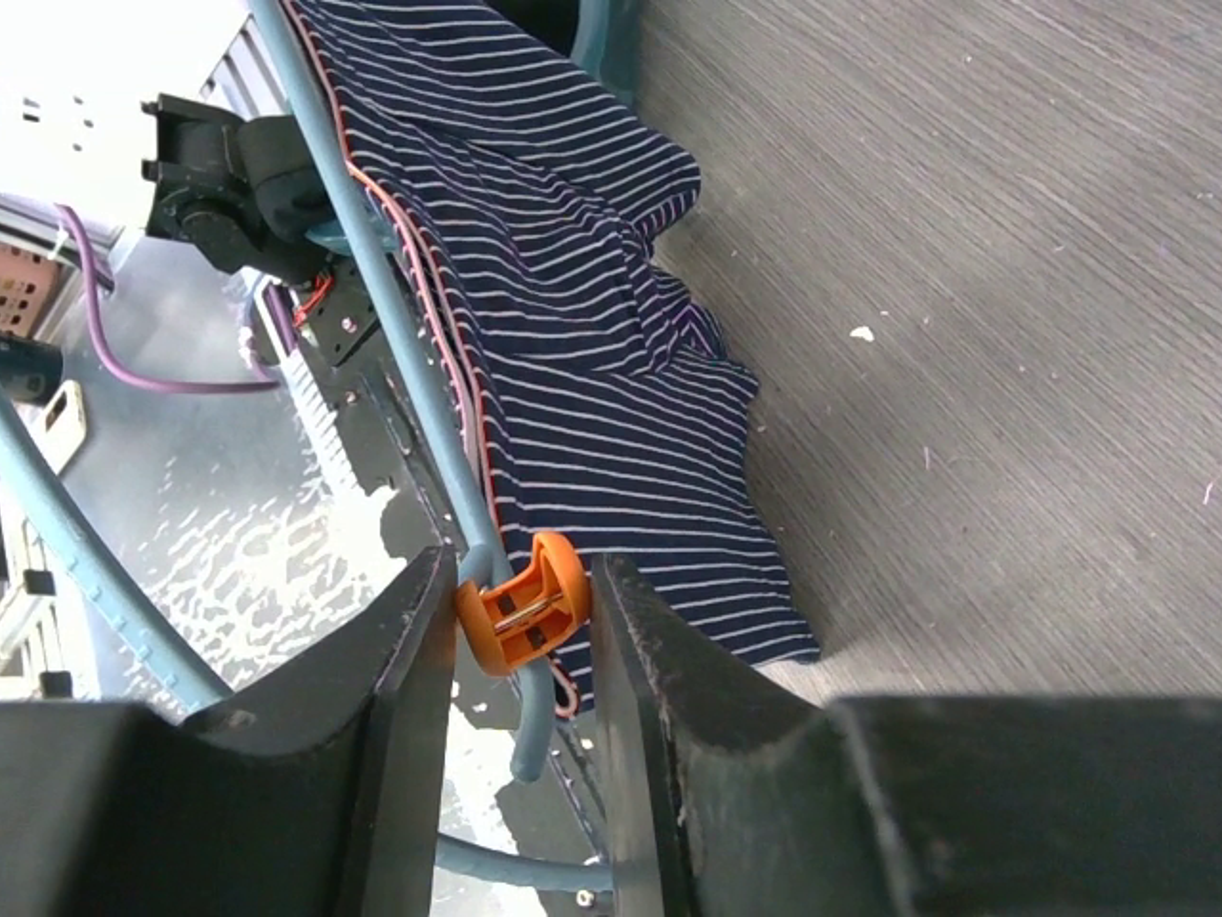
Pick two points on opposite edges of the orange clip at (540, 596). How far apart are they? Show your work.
Actual size ≈ 2.4 cm
Edges: (469, 645), (583, 567)
Size in pixels = √((583 - 469)² + (645 - 567)²) = 138 px
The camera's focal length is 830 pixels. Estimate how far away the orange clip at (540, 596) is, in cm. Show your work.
Distance from the camera = focal length · actual size / size in pixels = 830 · 2.4 / 138 = 14.4 cm
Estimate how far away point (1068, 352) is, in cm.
32.7
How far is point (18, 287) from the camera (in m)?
0.922
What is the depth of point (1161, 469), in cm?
30.3
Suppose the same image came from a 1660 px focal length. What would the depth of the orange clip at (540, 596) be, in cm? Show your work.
Distance from the camera = focal length · actual size / size in pixels = 1660 · 2.4 / 138 = 28.9 cm
